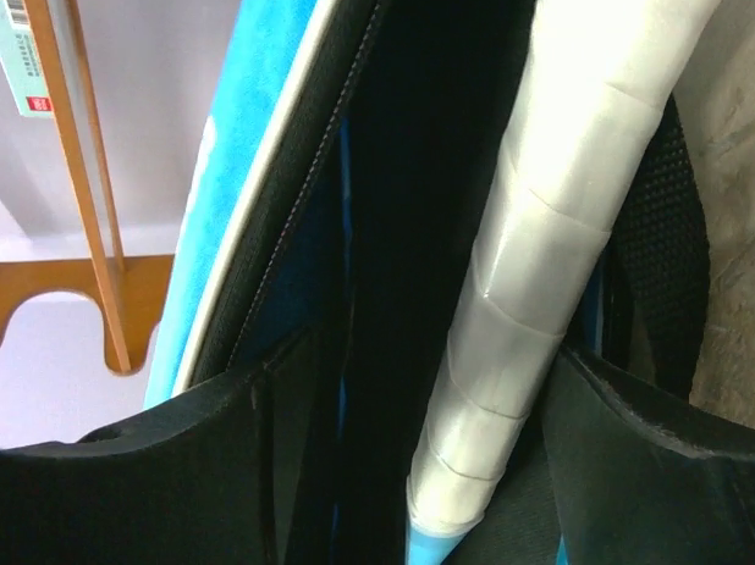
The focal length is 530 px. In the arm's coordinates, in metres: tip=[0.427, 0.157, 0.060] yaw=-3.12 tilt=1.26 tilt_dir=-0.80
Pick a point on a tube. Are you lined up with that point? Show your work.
Tube: pixel (616, 28)
Where the gripper would land, going straight down: (424, 335)
Offset right in the picture: about 0.067 m
Offset up in the picture: about 0.062 m
Picture right, in the arm's axes = (cos(yaw), sin(yaw)) = (cos(-3.12), sin(-3.12)) = (-1.000, -0.022)
Picture up, in the arm's axes = (-sin(yaw), cos(yaw)) = (0.022, -1.000)
Move = offset right * picture right + offset up * picture up = 0.067 * (-1.000, -0.022) + 0.062 * (0.022, -1.000) = (-0.066, -0.063) m
New position = tip + move = (0.427, 0.157) + (-0.066, -0.063) = (0.361, 0.094) m
Length of the move = sqrt((-0.066)^2 + (-0.063)^2) = 0.091 m
Lined up (within 0.02 m)? 0.091 >= 0.02, so no
